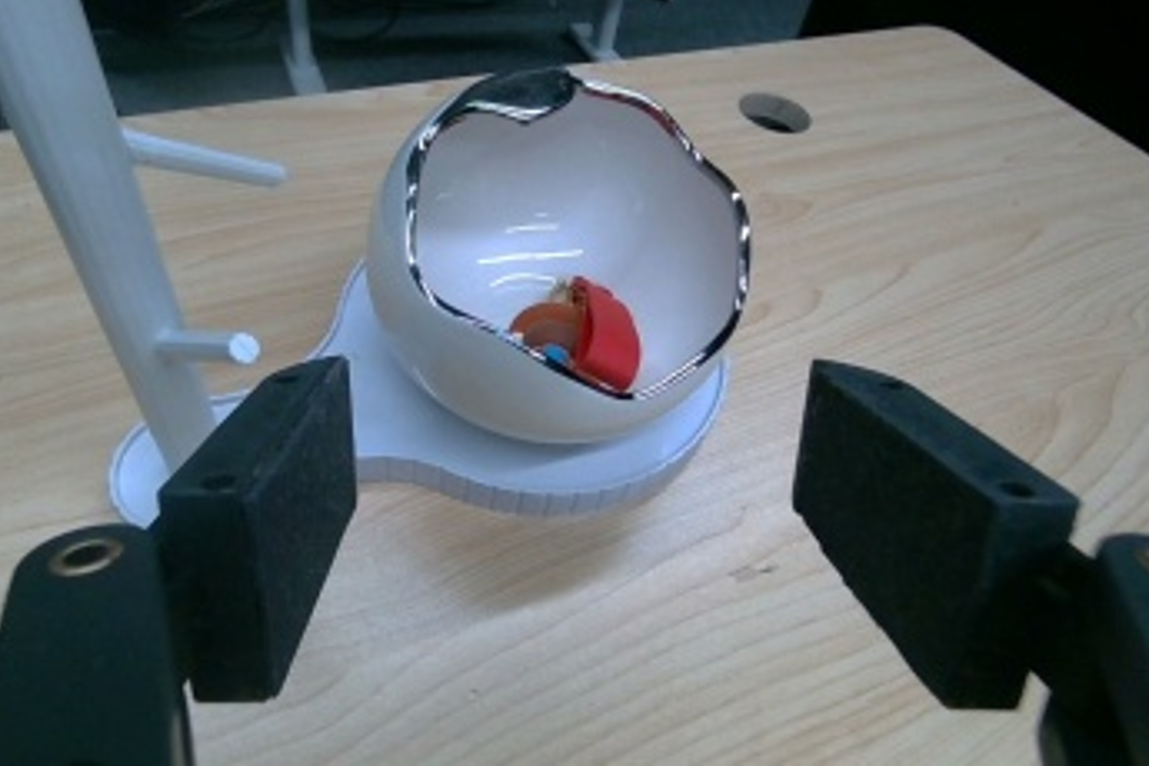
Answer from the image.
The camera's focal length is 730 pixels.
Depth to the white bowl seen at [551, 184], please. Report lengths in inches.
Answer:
11.6 inches
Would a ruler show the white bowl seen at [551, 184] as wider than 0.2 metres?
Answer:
no
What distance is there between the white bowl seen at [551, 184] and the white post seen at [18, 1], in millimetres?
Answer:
194 millimetres
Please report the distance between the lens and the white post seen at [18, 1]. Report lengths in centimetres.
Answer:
13.2 centimetres
